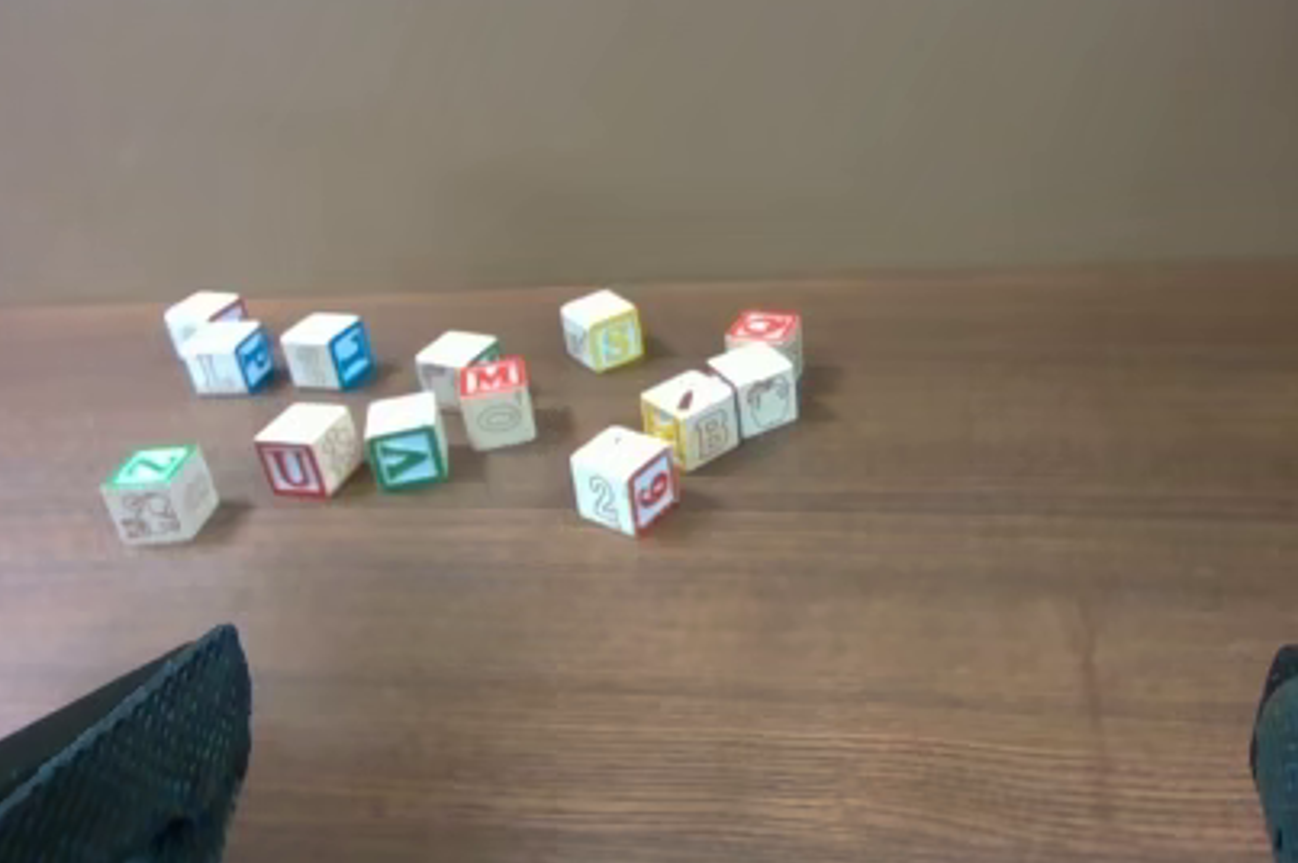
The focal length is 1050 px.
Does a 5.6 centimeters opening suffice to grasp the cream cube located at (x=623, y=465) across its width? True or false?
True
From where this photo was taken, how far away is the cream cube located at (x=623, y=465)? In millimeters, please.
415
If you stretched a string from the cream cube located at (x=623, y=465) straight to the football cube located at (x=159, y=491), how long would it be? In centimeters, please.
19.8
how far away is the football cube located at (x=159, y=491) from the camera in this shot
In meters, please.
0.433
